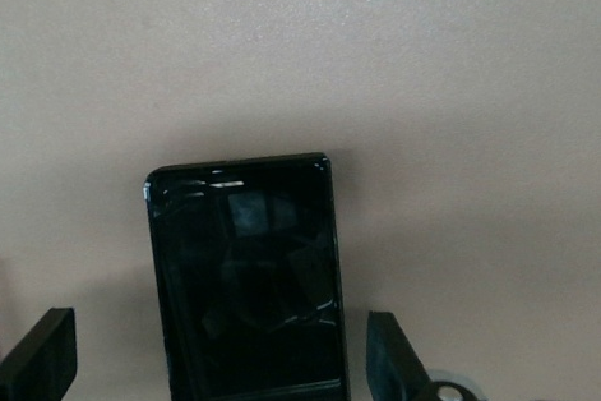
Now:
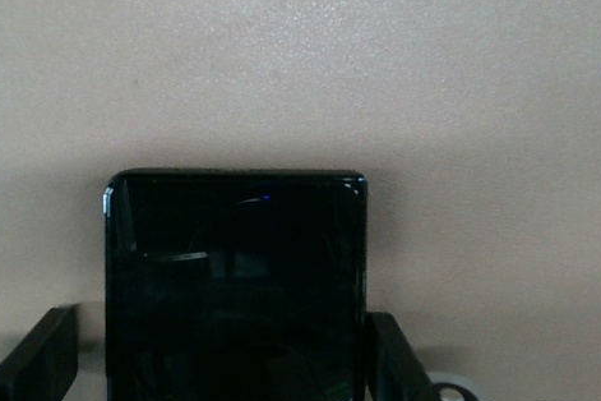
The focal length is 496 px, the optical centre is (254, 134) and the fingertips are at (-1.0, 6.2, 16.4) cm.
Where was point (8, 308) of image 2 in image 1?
[85, 276]
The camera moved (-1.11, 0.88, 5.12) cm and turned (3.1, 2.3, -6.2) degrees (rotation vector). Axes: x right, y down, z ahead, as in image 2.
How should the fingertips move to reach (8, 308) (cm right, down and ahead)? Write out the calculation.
In image 1: (85, 276)
Lens distortion: small
Without the rotation = (85, 276) rotated by (-3.1, -2.3, 6.2) degrees = (43, 287)
Parallax in x = 43 - 8 = 35 px
Pixels from centre = 43 - 254 = -211 px
Depth = (focal length · move right - pixels from centre · move ahead) / parallax = (496 · (-1.11) - (-211) · 5.12) / 35 = (-550.56 - (-1080.32)) / 35 = 529.76 / 35 = 15.1 cm
Right of the camera = (x - centre x) · depth / focal length = (8 - 254) · 15.1 / 496 = -7.5 cm
Down from the camera = (y - centre y) · depth / focal length = (308 - 134) · 15.1 / 496 = 5.3 cm
Offset = (right, down, depth) - fingertips = (-7.5, 5.3, 15.1) - (-1.0, 6.2, 16.4) = (-6.5, -0.9, -1.3) cm
Between the fingers? no
